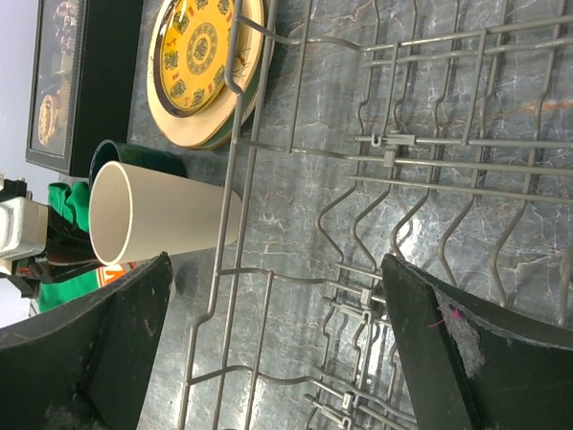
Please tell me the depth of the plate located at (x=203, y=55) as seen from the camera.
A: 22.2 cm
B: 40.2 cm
B: 40.2 cm

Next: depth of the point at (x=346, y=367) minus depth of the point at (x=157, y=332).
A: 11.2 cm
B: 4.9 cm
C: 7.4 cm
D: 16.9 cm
D: 16.9 cm

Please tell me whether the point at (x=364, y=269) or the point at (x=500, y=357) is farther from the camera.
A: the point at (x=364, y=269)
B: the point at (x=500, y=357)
A: the point at (x=364, y=269)

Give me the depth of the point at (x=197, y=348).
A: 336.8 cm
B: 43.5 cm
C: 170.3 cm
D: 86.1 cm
B: 43.5 cm

